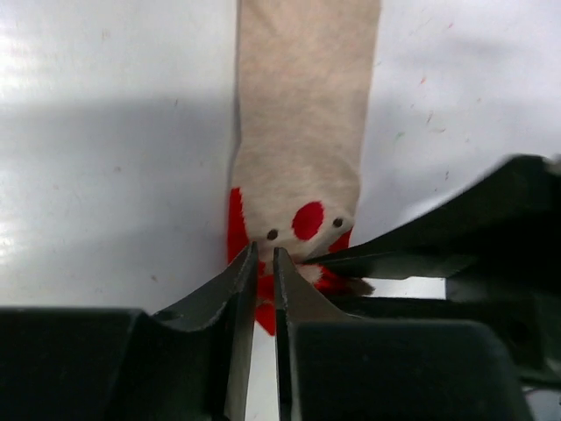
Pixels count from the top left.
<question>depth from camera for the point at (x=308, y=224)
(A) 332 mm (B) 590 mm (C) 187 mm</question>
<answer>C</answer>
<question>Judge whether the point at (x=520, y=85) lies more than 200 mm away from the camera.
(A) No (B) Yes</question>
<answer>B</answer>
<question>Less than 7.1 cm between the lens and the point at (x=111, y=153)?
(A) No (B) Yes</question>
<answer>A</answer>
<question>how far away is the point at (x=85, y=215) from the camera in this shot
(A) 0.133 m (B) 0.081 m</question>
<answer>A</answer>
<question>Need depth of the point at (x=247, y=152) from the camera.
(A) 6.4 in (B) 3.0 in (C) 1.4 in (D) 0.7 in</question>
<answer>A</answer>
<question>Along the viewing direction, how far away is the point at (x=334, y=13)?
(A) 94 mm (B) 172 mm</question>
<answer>B</answer>
